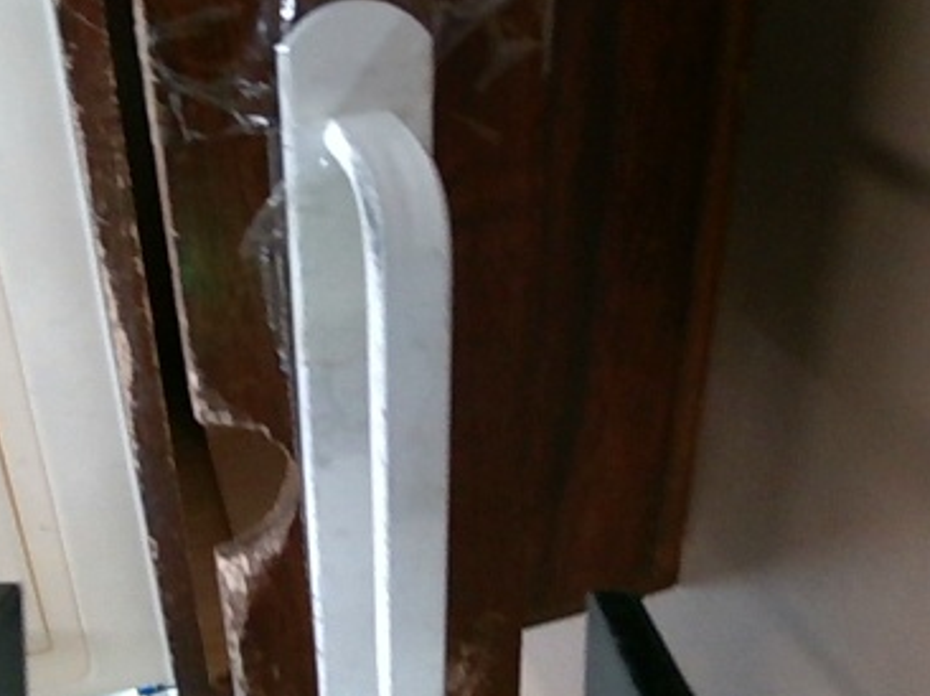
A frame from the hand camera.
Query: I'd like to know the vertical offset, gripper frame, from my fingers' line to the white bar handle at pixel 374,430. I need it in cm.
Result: up 1.2 cm
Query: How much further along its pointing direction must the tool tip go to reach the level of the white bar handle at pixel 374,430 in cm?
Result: 2.7 cm
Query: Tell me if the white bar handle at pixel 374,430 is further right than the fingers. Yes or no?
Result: yes
